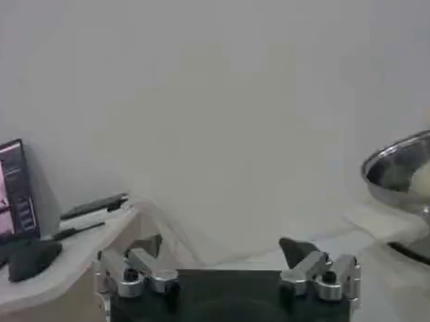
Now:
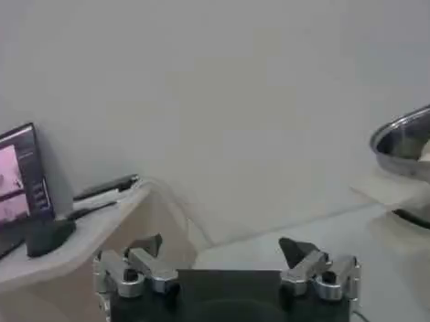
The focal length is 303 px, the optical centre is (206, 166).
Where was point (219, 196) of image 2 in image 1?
[209, 217]
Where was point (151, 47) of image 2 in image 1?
[145, 67]
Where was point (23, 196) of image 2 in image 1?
[8, 214]
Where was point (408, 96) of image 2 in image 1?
[396, 122]
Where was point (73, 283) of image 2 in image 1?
[57, 304]
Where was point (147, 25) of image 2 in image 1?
[142, 46]
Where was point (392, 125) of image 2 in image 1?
[381, 153]
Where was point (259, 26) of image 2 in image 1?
[252, 50]
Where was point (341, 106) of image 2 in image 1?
[331, 131]
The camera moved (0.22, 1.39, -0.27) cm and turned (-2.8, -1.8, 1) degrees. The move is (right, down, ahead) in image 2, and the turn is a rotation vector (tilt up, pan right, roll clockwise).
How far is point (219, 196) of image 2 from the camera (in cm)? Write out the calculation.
Same point in image 1: (209, 217)
Lens distortion: small
Without the rotation = (209, 217) rotated by (2.8, 1.8, -1) degrees = (219, 202)
Shift in y = 202 − 196 = 6 px, too small to triangulate
Depth by eye ≈ 75.0 cm
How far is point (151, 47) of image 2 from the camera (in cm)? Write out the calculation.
Same point in image 1: (145, 67)
Lens distortion: small
Without the rotation = (145, 67) rotated by (2.8, 1.8, -1) degrees = (152, 52)
Shift in y = 52 − 47 = 5 px, too small to triangulate
Depth by eye ≈ 69.0 cm
